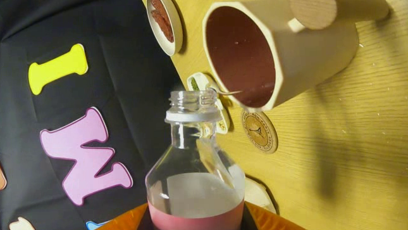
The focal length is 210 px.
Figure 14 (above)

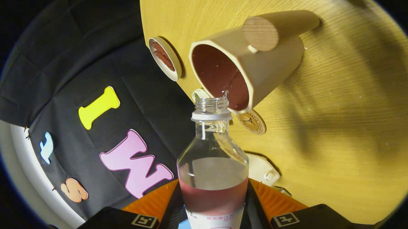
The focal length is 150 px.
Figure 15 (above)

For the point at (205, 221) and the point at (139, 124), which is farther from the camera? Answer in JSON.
{"answer": "point at (139, 124)"}
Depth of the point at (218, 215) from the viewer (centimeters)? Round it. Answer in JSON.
{"answer_cm": 10}
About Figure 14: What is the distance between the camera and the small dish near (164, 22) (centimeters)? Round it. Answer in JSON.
{"answer_cm": 52}
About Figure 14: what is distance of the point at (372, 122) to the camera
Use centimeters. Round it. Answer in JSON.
{"answer_cm": 16}
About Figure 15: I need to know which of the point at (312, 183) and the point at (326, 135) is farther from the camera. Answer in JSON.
{"answer": "point at (312, 183)"}
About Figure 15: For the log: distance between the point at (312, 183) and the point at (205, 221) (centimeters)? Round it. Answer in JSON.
{"answer_cm": 39}
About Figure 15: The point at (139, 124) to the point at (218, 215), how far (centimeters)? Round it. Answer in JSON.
{"answer_cm": 70}
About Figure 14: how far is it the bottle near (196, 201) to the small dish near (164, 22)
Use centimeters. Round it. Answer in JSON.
{"answer_cm": 55}
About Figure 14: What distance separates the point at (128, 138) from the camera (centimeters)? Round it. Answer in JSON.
{"answer_cm": 70}
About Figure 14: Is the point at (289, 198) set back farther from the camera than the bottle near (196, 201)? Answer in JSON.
{"answer": true}
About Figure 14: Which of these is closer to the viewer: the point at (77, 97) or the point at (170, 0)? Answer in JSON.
{"answer": "point at (170, 0)"}
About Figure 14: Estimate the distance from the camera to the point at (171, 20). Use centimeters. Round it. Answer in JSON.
{"answer_cm": 43}
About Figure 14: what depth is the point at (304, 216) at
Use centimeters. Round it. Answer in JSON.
{"answer_cm": 34}
